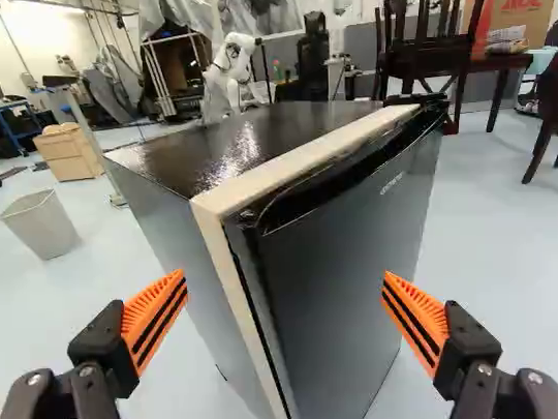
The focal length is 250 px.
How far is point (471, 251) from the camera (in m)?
1.209
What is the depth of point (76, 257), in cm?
156.8
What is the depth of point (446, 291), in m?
1.028
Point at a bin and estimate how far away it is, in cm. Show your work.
Pixel: (35, 216)
Opposite edges: (23, 197), (55, 256)
Size in pixels = √((55 - 23)² + (256 - 197)²) = 67 px
Real size ≈ 40.9 cm
Depth = focal length · real size / size in pixels = 250 · 40.9 / 67 = 152.6 cm
